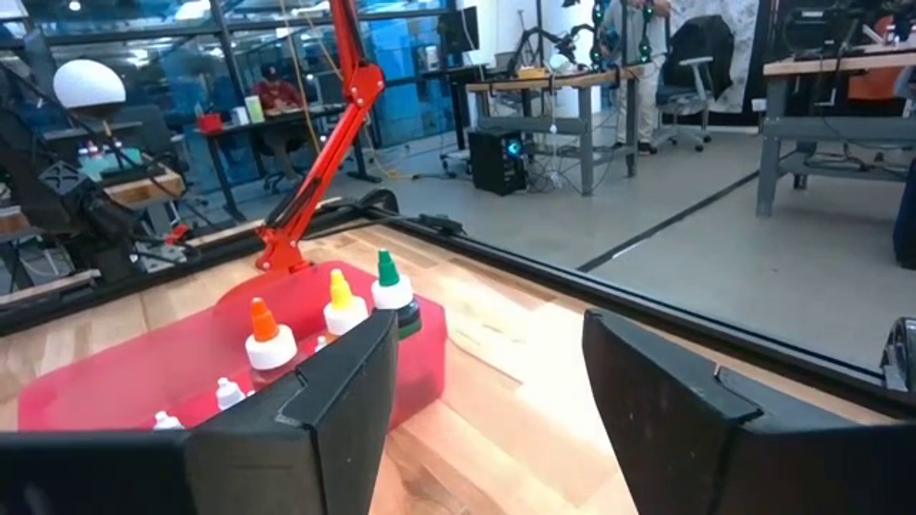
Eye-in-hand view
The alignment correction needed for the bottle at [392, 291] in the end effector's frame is 54 mm to the left and 77 mm down.
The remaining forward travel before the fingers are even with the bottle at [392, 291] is 194 mm.
